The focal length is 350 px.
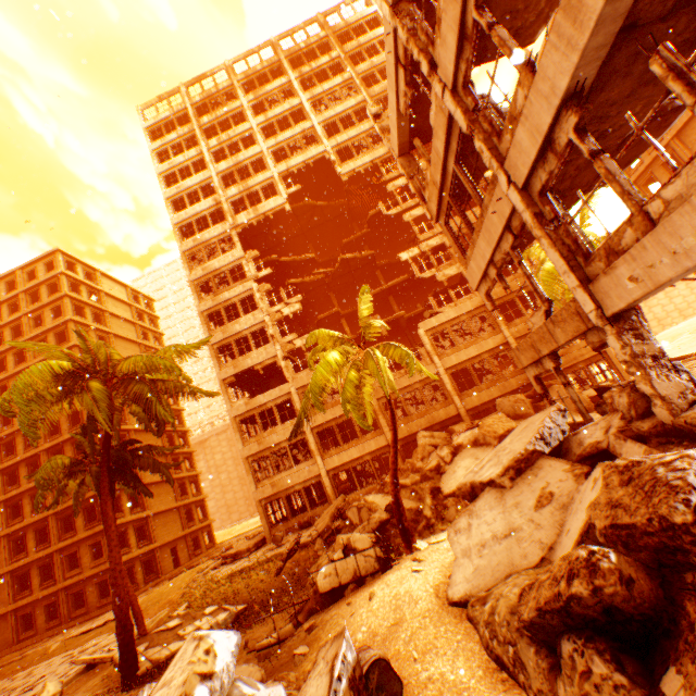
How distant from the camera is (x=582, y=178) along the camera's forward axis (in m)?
8.20

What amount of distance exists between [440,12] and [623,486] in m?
9.17

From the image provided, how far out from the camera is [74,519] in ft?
102

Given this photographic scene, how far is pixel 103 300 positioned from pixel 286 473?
34.8 metres

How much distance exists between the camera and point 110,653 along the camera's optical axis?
1485 centimetres

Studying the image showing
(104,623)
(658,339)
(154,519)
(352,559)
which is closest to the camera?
(352,559)

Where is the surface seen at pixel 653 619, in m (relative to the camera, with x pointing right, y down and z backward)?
(2.56, 2.28, -2.92)

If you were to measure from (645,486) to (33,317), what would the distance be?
50.3m

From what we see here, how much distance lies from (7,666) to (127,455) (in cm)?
2422

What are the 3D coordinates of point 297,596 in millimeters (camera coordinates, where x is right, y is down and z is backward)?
(-1904, 9355, -13102)

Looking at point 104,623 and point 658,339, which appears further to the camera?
point 658,339

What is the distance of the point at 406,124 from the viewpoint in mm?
12297

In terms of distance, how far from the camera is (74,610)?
96.0 ft

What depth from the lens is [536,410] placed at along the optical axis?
18344 mm

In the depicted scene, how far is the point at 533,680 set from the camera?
3.84 meters

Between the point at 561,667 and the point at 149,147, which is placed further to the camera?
the point at 149,147

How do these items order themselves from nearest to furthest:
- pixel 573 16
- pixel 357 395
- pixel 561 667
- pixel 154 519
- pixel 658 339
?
1. pixel 561 667
2. pixel 573 16
3. pixel 357 395
4. pixel 154 519
5. pixel 658 339

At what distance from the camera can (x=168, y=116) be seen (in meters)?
33.8

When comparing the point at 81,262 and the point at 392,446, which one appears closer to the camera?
the point at 392,446

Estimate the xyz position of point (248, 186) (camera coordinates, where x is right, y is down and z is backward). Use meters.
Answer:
(-8.61, -13.97, -30.11)

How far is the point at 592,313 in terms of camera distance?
6434 mm

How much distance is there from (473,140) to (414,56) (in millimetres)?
2952

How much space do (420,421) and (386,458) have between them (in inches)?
340
